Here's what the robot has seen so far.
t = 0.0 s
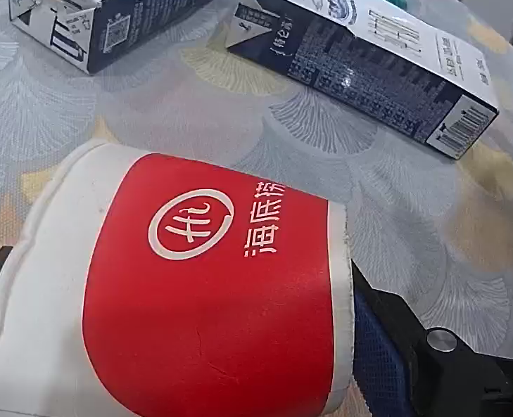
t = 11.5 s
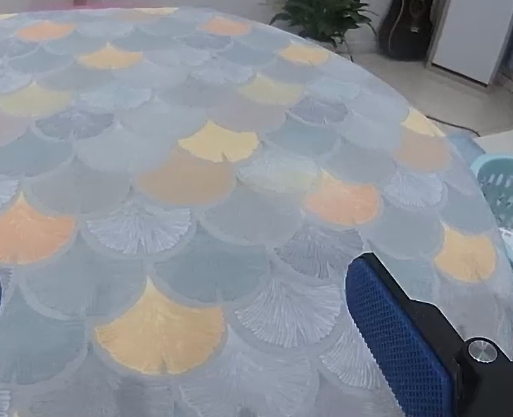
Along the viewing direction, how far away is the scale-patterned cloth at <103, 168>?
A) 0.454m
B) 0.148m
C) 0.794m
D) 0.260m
D)
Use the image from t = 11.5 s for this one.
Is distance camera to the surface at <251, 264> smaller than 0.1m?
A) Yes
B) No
B)
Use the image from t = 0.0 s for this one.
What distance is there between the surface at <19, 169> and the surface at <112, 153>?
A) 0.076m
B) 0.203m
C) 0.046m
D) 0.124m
C)
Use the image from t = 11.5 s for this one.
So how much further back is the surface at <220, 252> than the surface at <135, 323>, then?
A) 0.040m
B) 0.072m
A)
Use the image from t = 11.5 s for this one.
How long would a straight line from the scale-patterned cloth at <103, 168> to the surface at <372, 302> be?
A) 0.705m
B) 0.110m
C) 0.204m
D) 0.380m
C)
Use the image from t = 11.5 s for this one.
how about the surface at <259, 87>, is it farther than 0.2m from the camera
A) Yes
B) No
A)
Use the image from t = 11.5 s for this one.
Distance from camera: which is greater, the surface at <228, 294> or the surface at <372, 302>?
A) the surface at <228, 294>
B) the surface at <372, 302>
A)
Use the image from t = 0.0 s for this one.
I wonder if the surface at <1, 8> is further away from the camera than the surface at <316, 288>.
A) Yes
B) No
A)
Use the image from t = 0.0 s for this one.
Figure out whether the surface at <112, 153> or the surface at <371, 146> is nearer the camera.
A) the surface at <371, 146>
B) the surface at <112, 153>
B)
